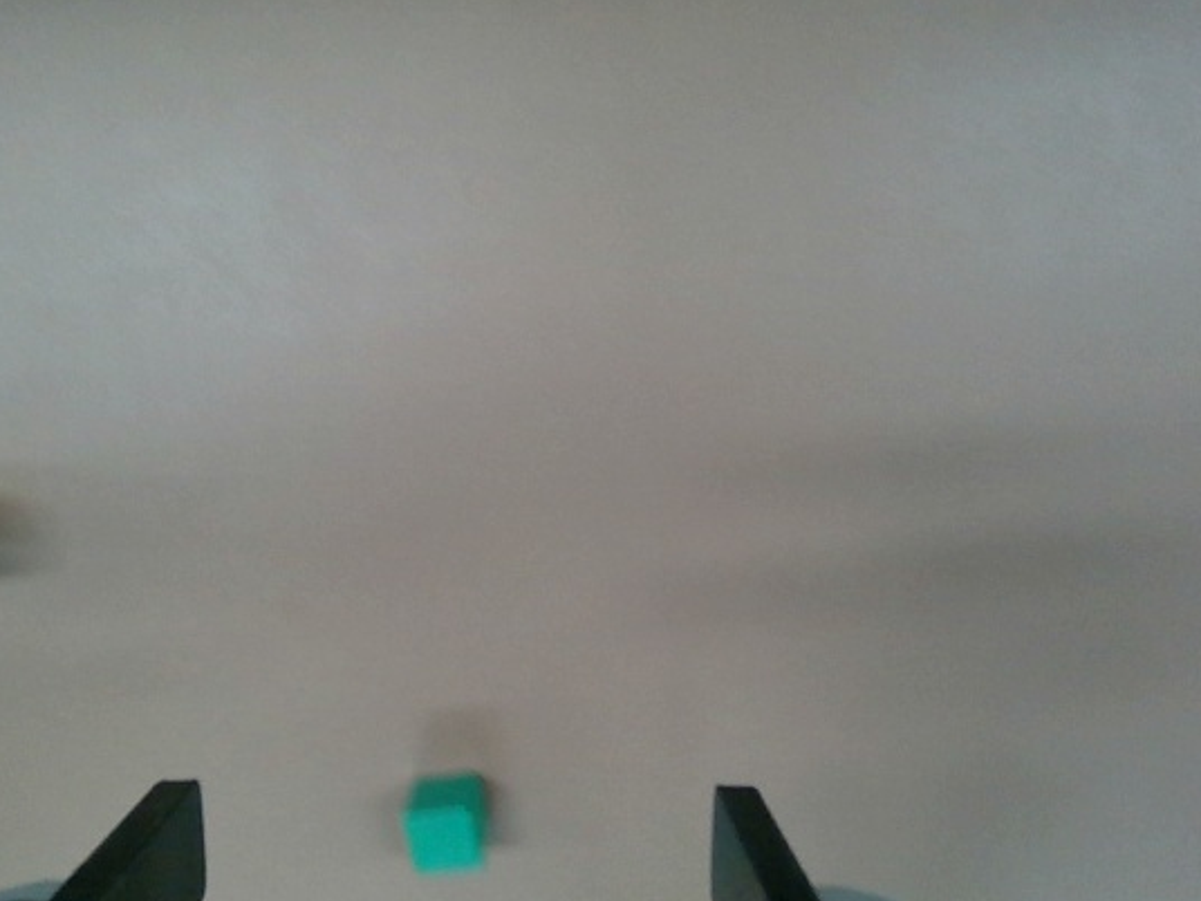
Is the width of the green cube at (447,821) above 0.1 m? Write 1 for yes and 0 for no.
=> 0
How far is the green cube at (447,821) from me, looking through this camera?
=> 0.60 m
